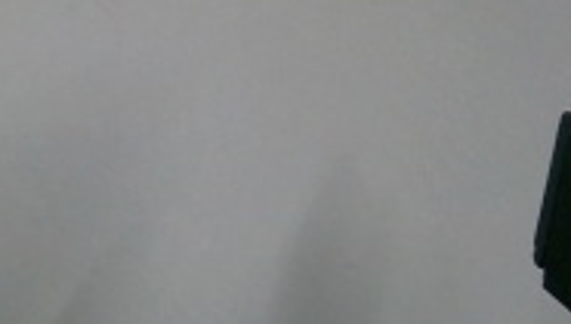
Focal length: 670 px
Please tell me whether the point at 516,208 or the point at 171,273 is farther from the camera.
The point at 516,208.
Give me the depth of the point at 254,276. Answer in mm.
153 millimetres.
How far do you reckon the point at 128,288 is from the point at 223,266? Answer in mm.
22 millimetres.
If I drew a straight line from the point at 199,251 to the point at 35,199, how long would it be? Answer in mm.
39 millimetres.
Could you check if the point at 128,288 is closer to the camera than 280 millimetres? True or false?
True.
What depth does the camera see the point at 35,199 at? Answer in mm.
148 millimetres.
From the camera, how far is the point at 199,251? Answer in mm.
153 millimetres.
